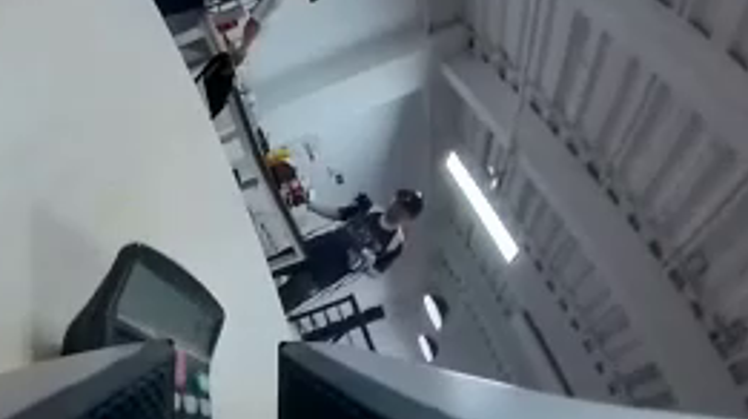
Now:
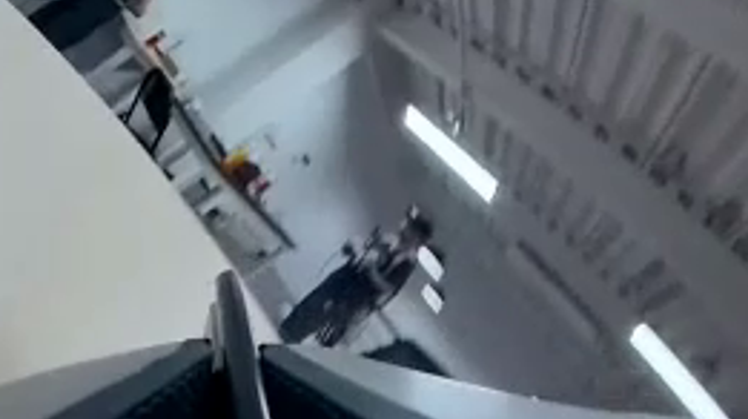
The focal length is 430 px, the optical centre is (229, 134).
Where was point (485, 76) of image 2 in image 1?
[536, 139]
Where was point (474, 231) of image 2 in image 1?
[484, 289]
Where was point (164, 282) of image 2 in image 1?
[215, 228]
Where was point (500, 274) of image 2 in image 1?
[499, 339]
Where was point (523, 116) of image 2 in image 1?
[562, 188]
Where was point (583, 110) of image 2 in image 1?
[621, 196]
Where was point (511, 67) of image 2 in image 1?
[562, 137]
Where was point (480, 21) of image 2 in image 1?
[542, 83]
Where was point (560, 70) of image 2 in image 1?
[608, 151]
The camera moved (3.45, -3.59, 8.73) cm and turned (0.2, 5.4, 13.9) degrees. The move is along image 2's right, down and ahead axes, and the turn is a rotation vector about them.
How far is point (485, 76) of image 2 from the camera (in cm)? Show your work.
Same point in image 1: (536, 139)
Lens distortion: too large to triangulate
Estimated depth ~ 330.0 cm
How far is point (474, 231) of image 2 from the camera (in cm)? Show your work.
Same point in image 1: (484, 289)
Lens distortion: too large to triangulate
Estimated depth ~ 488.5 cm
